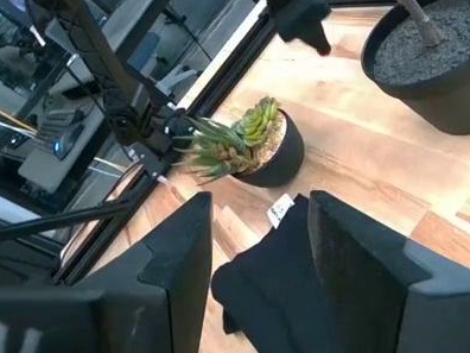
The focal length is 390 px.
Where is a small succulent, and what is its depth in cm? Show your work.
Location: (254, 124)
Edge pixels: (243, 138), (277, 103)
Size in pixels = sqrt((277 - 243)**2 + (138 - 103)**2) = 49 px
Real size ~ 5.9 cm
Depth = focal length * real size / size in pixels = 390 * 5.9 / 49 = 47.0 cm
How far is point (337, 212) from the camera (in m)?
0.089
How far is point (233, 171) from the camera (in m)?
0.454
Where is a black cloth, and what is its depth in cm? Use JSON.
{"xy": [267, 292], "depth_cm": 38.1}
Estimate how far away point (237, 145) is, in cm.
45.5
